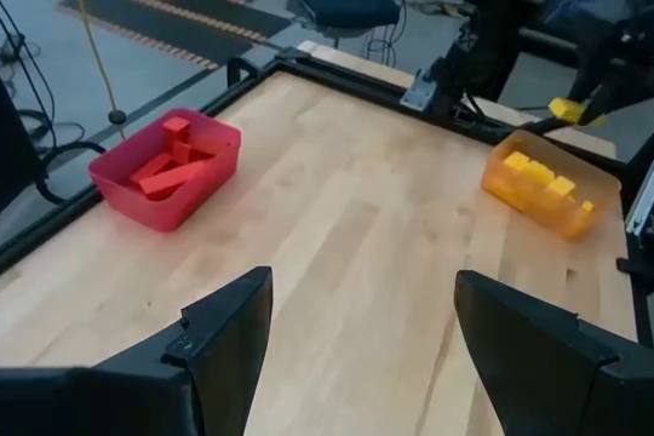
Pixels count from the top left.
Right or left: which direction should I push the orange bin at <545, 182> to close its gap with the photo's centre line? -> left
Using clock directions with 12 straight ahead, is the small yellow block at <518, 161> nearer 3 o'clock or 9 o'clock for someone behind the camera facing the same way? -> 3 o'clock
